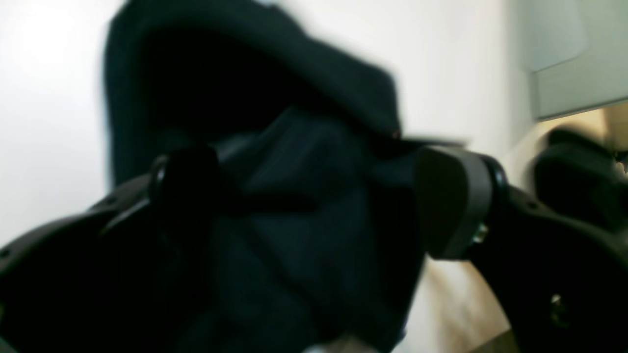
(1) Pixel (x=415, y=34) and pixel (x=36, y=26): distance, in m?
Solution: Roughly 0.329 m
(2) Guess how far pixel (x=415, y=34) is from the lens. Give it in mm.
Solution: Roughly 311 mm
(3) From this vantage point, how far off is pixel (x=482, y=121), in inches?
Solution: Roughly 14.7 in
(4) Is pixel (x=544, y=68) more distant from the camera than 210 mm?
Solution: Yes
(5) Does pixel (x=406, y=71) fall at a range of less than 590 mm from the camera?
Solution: Yes
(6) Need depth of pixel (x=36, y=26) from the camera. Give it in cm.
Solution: Roughly 14.0 cm
